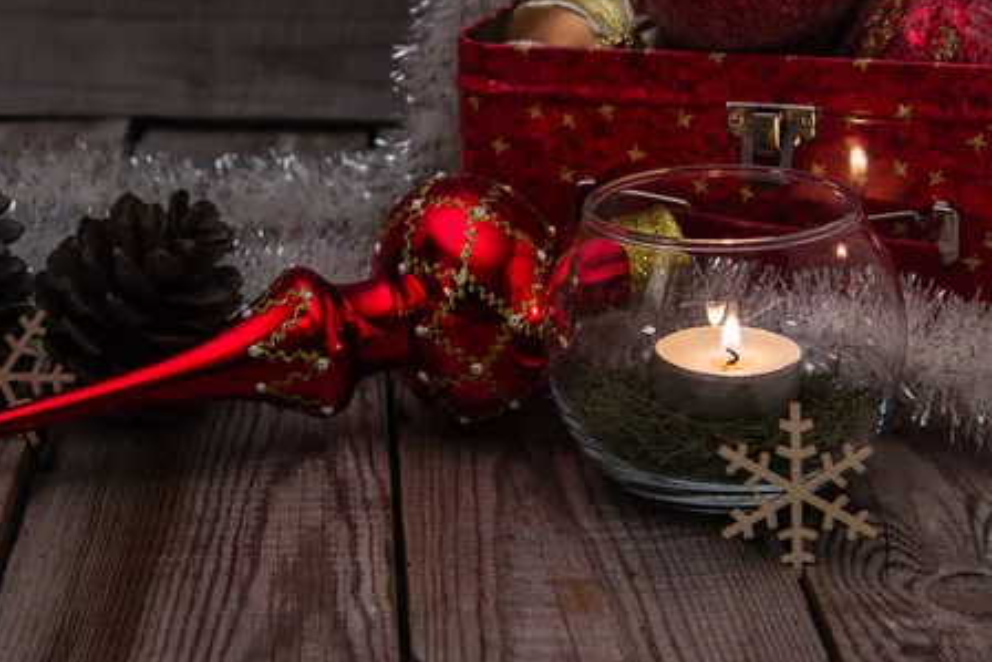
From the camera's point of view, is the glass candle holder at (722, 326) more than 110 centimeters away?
no

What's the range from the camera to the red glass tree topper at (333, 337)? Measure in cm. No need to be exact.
79

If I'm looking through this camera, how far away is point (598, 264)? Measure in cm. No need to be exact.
76

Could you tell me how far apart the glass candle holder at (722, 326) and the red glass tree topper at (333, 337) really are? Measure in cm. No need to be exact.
12

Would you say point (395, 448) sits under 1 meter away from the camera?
yes

